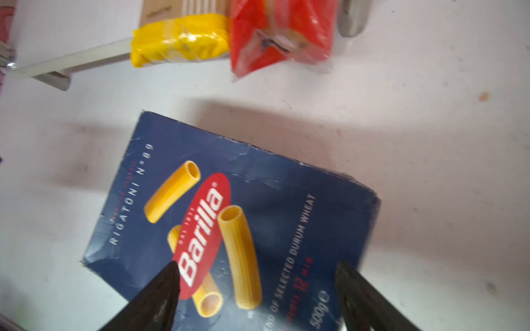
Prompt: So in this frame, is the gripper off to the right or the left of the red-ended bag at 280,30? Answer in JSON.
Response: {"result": "left"}

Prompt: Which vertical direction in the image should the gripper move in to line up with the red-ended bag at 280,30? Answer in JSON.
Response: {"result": "up"}

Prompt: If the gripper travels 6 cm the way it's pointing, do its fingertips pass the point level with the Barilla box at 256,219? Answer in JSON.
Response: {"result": true}

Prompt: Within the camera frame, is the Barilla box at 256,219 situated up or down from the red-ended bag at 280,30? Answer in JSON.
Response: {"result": "down"}

